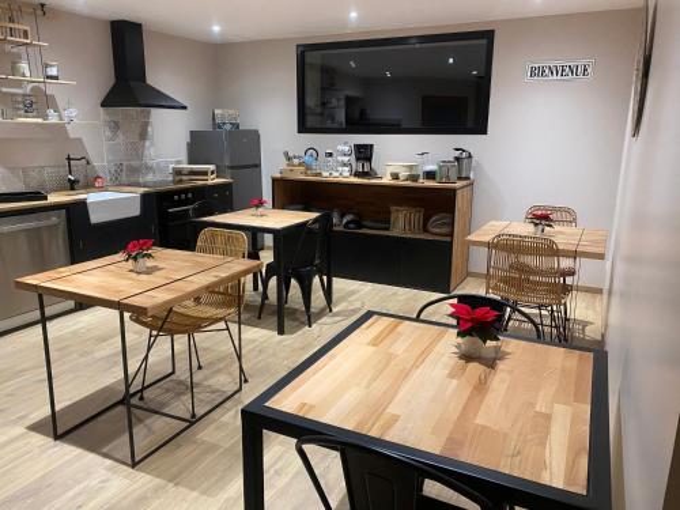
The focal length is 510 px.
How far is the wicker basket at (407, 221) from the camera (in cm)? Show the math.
Edges: (390, 220), (424, 220)
Actual size ~ 34.4 cm
Size in pixels = 424 - 390 = 34 px
Distance from the camera = focal length * actual size / size in pixels = 510 * 34.4 / 34 = 516.0 cm
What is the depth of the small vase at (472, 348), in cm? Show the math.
Edges: (457, 345), (484, 345)
Actual size ~ 9.0 cm
Size in pixels = 484 - 457 = 27 px
Distance from the camera = focal length * actual size / size in pixels = 510 * 9.0 / 27 = 170.0 cm
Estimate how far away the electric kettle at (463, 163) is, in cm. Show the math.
Edges: (462, 147), (464, 180)
Actual size ~ 32.3 cm
Size in pixels = sqrt((464 - 462)**2 + (180 - 147)**2) = 33 px
Distance from the camera = focal length * actual size / size in pixels = 510 * 32.3 / 33 = 499.2 cm
